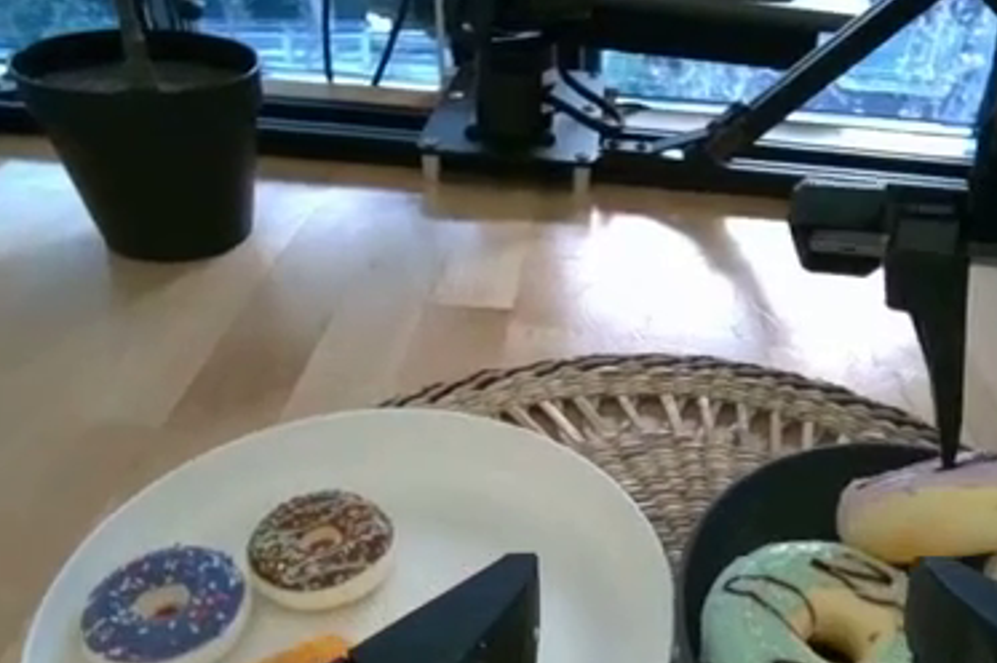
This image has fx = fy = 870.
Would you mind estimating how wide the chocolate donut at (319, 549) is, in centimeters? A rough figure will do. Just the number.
4

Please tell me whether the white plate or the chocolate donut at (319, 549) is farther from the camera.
white plate

